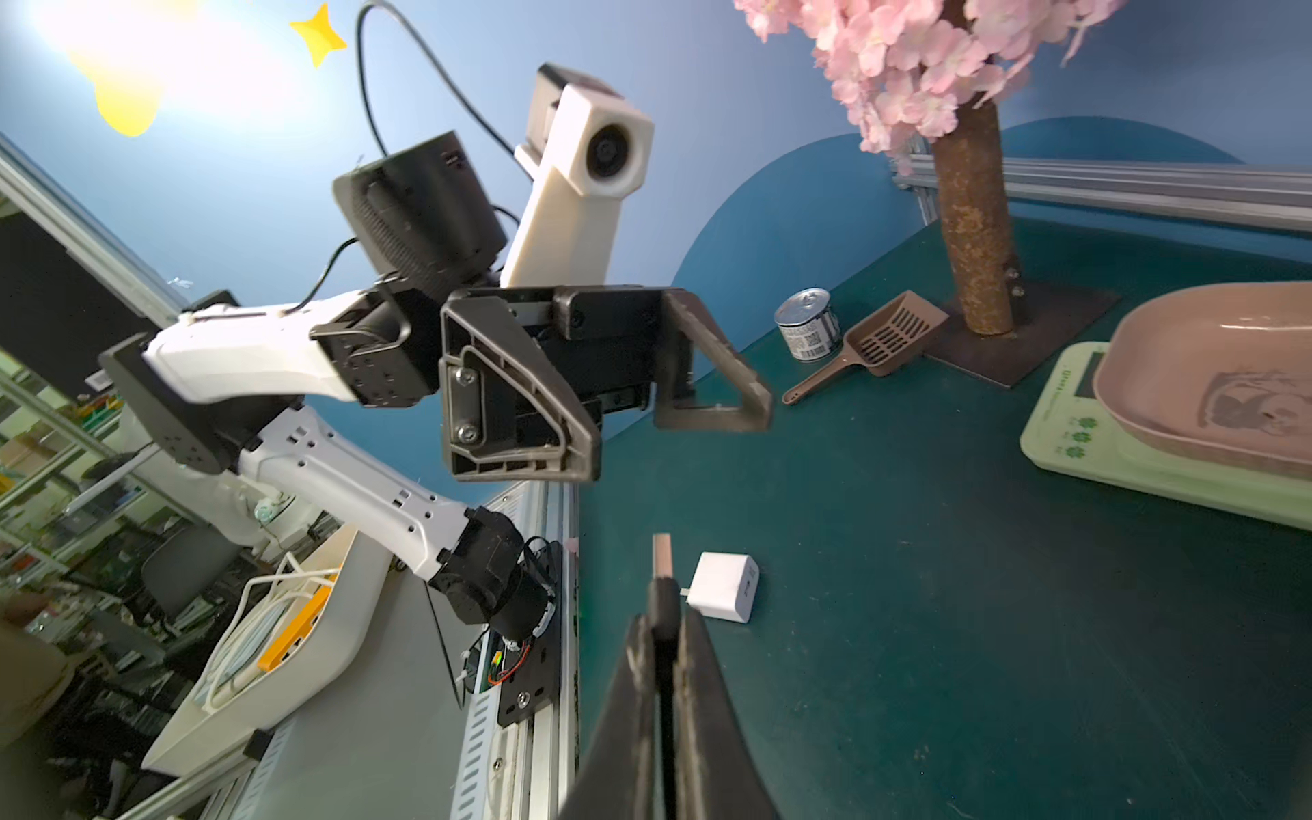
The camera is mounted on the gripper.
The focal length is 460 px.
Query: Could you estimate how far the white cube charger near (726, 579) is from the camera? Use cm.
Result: 41.8 cm.
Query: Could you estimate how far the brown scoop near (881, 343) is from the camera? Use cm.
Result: 58.0 cm.
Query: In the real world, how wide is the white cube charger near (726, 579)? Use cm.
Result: 5.8 cm.
